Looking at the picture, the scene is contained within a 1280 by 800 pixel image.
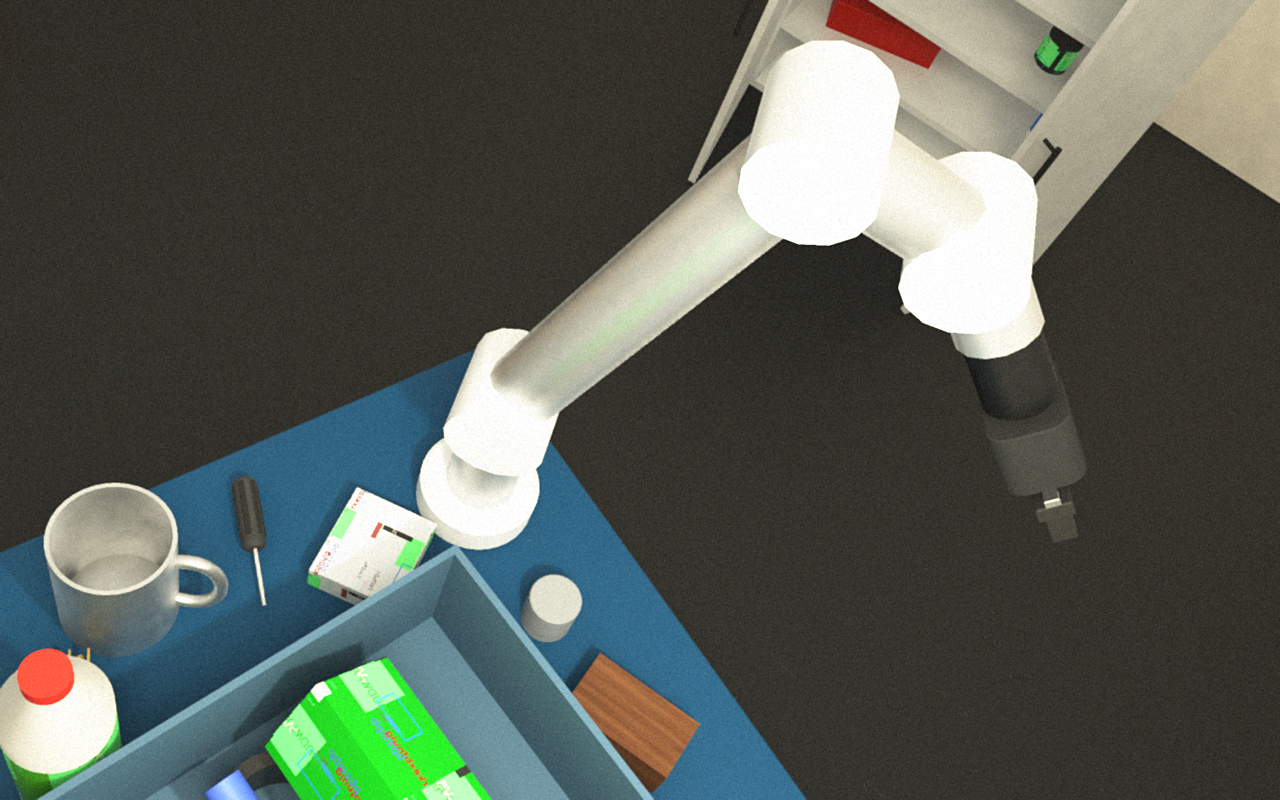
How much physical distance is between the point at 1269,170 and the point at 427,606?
256.4 centimetres

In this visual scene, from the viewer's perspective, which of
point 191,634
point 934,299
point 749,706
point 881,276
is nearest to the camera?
point 934,299

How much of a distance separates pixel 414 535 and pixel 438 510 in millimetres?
29

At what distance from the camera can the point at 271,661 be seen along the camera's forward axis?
887 mm

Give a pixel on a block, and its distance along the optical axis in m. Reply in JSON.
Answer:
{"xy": [635, 721], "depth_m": 1.018}

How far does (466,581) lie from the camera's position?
3.190 ft

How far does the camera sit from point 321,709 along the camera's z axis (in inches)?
33.95

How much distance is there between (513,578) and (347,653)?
16.9cm

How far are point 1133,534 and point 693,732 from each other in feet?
5.075

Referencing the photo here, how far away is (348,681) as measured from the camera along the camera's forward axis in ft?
2.898

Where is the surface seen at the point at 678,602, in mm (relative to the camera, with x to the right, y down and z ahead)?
(59, 310, 2007)

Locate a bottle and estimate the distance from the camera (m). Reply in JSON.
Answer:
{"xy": [55, 721], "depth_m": 0.784}

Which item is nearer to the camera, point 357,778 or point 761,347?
point 357,778

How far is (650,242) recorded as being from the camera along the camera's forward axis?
812 mm

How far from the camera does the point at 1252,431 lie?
2.551 meters

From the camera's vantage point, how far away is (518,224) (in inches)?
91.41

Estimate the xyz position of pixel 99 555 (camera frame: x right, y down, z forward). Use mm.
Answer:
(-415, 119, 1006)

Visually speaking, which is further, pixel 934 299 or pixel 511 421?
pixel 511 421

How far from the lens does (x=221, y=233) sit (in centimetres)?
213.9
